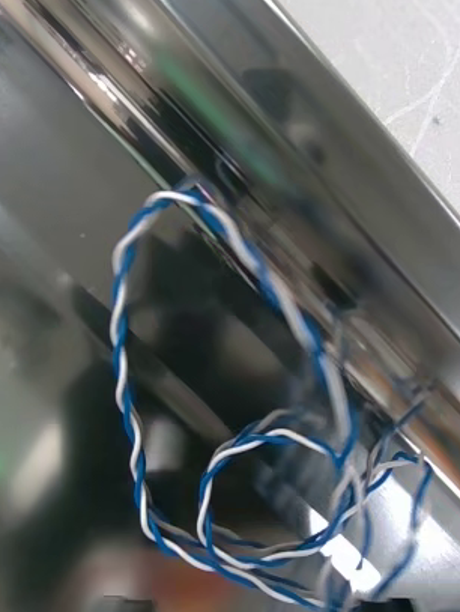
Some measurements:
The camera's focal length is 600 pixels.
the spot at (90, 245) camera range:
4.4 in
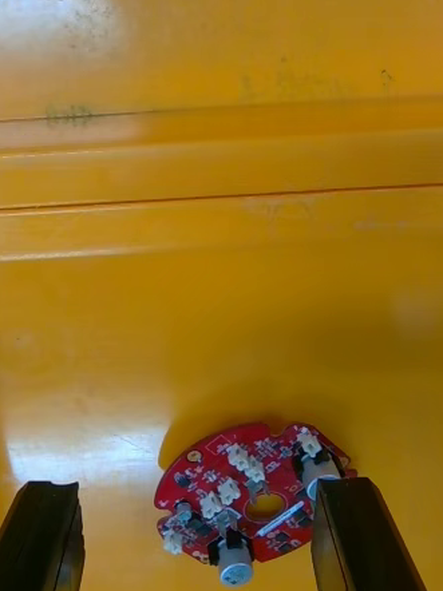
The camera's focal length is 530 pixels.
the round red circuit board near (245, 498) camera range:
9.9 in
